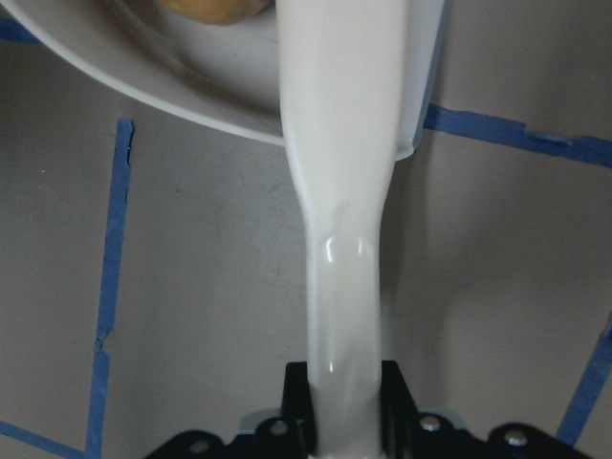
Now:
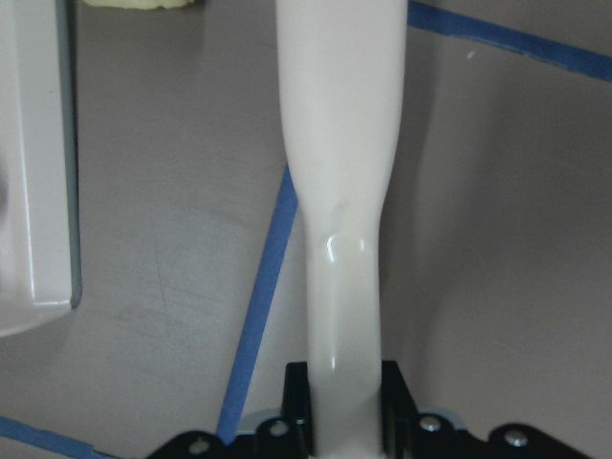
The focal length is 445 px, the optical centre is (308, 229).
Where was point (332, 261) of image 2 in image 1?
moved
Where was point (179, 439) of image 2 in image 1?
on the gripper
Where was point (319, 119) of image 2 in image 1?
moved
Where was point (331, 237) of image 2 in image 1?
moved
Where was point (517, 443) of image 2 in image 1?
on the gripper
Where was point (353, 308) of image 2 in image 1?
moved
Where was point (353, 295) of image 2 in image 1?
moved
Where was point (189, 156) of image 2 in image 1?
out of view
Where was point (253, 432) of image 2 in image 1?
on the gripper
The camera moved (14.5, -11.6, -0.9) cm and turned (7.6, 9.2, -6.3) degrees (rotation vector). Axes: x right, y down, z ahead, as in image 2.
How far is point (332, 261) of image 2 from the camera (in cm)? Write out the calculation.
Same point in image 1: it moved, so can't triangulate
Estimated depth ≈ 13.8 cm
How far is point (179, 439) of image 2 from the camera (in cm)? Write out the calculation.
Same point in image 1: it moves with the camera, so can't triangulate
Estimated depth ≈ 10.6 cm
